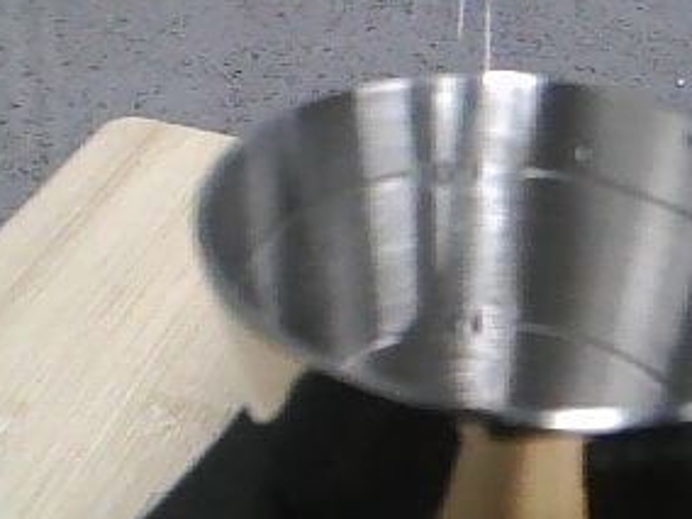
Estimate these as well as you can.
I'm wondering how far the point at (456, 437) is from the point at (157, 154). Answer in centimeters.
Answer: 27.0
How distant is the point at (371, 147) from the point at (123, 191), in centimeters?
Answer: 21.6
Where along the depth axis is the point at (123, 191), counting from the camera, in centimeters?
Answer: 31.5
